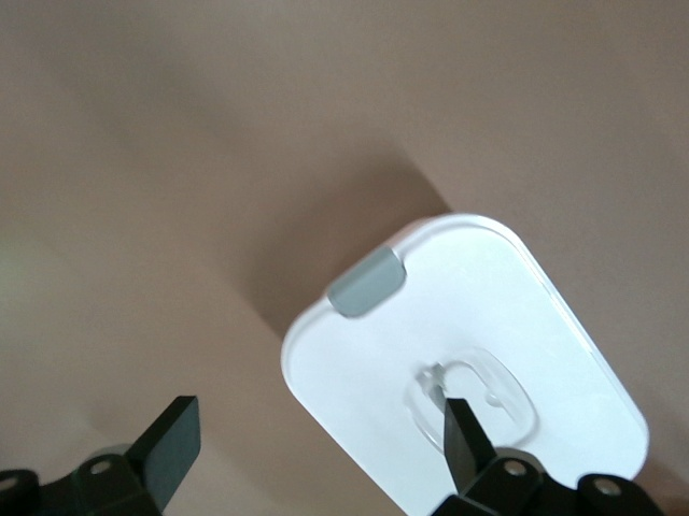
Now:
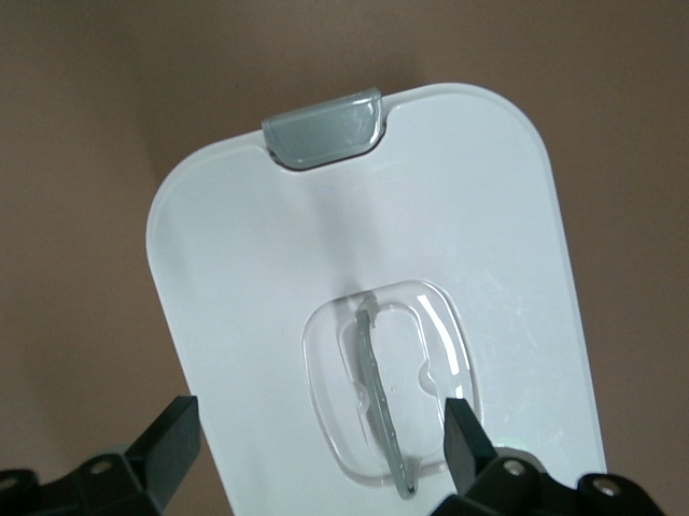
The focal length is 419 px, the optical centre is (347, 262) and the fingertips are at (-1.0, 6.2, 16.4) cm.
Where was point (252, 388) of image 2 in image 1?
[384, 441]
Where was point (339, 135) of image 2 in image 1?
[379, 286]
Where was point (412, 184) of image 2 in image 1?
[436, 294]
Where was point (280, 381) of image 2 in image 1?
[399, 431]
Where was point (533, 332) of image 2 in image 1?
[551, 349]
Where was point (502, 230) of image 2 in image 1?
[506, 299]
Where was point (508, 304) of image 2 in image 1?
[527, 339]
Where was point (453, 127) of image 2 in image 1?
[450, 251]
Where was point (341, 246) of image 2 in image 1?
[407, 346]
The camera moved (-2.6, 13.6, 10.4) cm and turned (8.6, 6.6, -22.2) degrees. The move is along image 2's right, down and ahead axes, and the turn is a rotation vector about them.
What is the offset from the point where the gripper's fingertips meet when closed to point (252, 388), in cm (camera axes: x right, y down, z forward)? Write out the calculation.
Same point in image 1: (384, 441)
Lens distortion: small
With the camera's turn undone = (384, 441) rotated by (-8.6, -6.6, 22.2) degrees = (248, 512)
Shift in y = 512 - 388 = 124 px
Pixels from centre = 512 - 262 = 250 px
Depth = (focal length × move down - pixels from centre × move ahead) / shift = (419 × 13.6 - 250 × 10.4) / 124 = (5698.4 - 2600) / 124 = 3098.4 / 124 = 25.0 cm
Right of the camera = (x - centre x) × depth / focal length = (252 - 347) × 25.0 / 419 = -5.7 cm
Down from the camera = (y - centre y) × depth / focal length = (388 - 262) × 25.0 / 419 = 7.5 cm
Offset = (right, down, depth) - fingertips = (-5.7, 7.5, 25.0) - (-1.0, 6.2, 16.4) = (-4.7, 1.3, 8.6) cm
Would the fingertips close on that exact spot? no
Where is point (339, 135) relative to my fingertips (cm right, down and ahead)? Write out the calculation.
Same point in image 1: (379, 286)
Lens distortion: small
With the camera's turn undone = (379, 286) rotated by (-8.6, -6.6, 22.2) degrees = (308, 350)
Shift in y = 350 - 135 = 215 px
Pixels from centre = 350 - 262 = 88 px
Depth = (focal length × move down - pixels from centre × move ahead) / shift = (419 × 13.6 - 88 × 10.4) / 215 = (5698.4 - 915.2) / 215 = 4783.2 / 215 = 22.2 cm
Right of the camera = (x - centre x) × depth / focal length = (339 - 347) × 22.2 / 419 = -0.4 cm
Down from the camera = (y - centre y) × depth / focal length = (135 - 262) × 22.2 / 419 = -6.7 cm
Offset = (right, down, depth) - fingertips = (-0.4, -6.7, 22.2) - (-1.0, 6.2, 16.4) = (0.6, -12.9, 5.8) cm
Would the fingertips close on that exact spot? no
